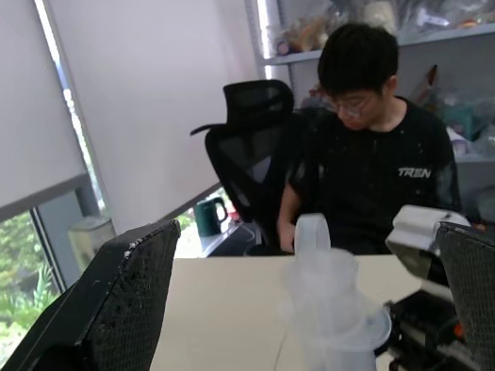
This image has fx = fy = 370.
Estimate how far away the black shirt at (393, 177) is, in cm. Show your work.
Real size: about 41.3 cm
Edge pixels: (299, 194), (455, 167)
Size in pixels = sqrt((455 - 299)^2 + (194 - 167)^2) = 158 px
Depth = focal length * real size / size in pixels = 370 * 41.3 / 158 = 96.7 cm
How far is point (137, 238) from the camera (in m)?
0.079
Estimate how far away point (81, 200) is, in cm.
96.6
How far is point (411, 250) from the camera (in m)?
0.224
